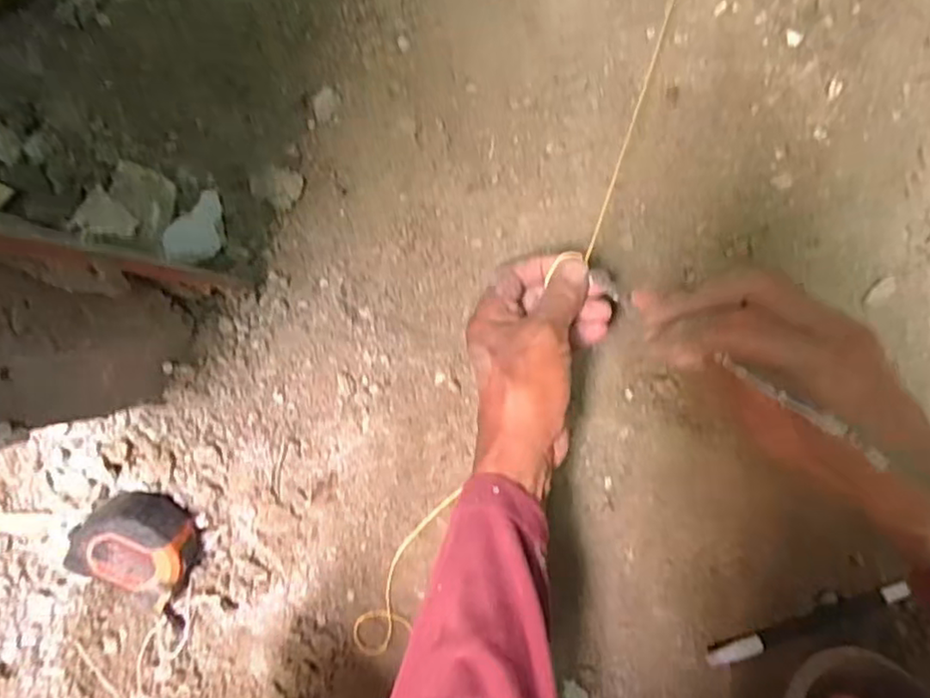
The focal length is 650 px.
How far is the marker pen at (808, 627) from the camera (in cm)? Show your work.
Edges: (706, 660), (910, 588)
True size across the view ≈ 14.2 cm
Size in pixels = √((910 − 706)² + (660 − 588)²) = 216 px
Depth = focal length × true size / size in pixels = 650 × 14.2 / 216 = 42.7 cm
